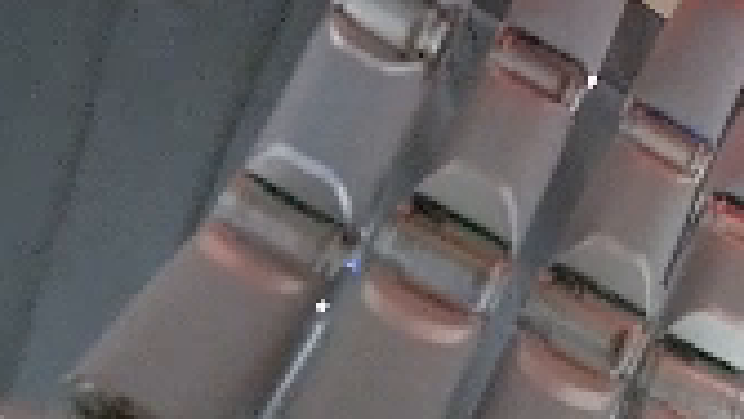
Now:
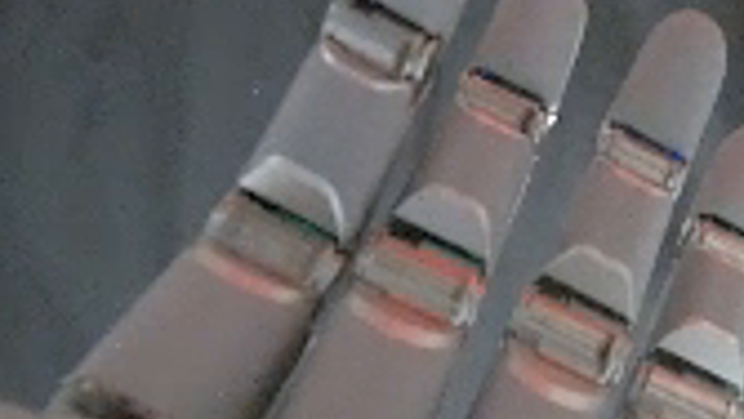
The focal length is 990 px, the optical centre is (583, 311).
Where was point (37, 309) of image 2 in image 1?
out of view
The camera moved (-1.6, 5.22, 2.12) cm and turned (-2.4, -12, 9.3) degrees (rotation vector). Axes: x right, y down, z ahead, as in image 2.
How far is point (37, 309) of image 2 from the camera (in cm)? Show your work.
Same point in image 1: out of view, so can't triangulate
Depth ≈ 72.2 cm
